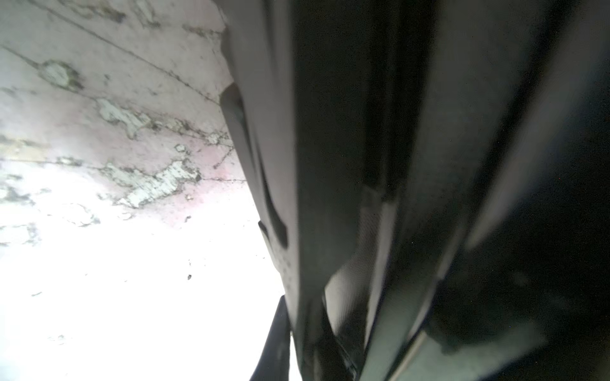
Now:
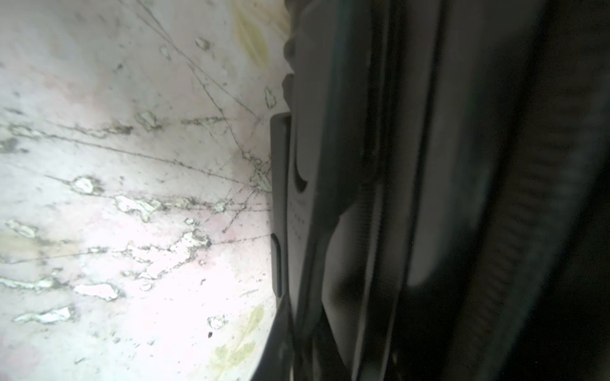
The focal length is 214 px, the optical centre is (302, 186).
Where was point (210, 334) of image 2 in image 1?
[190, 277]
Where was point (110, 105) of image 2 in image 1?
out of view
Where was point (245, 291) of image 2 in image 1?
[229, 235]
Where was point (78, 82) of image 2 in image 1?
out of view
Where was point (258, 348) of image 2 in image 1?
[235, 296]
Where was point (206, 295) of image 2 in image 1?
[190, 235]
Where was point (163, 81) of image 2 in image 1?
out of view
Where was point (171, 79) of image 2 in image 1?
out of view
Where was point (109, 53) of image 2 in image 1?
out of view
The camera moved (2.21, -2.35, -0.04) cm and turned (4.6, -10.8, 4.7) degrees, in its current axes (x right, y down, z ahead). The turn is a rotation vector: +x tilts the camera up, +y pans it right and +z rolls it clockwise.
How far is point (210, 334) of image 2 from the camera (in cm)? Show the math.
Match in image 1: (190, 277)
Lens distortion: small, but non-square pixels can throw off triangulation
Depth by eye ≈ 14.8 cm
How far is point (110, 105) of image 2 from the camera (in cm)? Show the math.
Match in image 1: out of view, so can't triangulate
Depth by eye ≈ 9.1 cm
